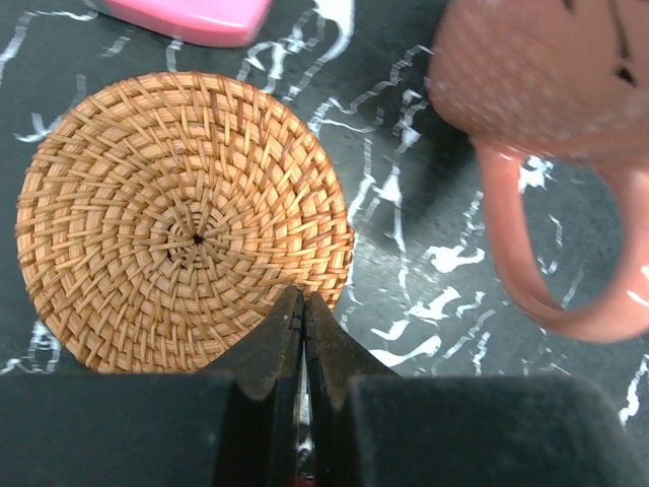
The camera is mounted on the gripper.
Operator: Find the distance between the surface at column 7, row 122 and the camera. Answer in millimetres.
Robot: 131 mm
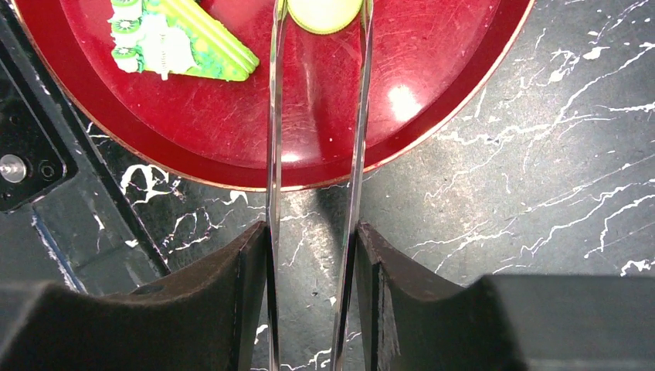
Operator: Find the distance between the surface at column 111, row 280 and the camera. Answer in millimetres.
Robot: 250 mm
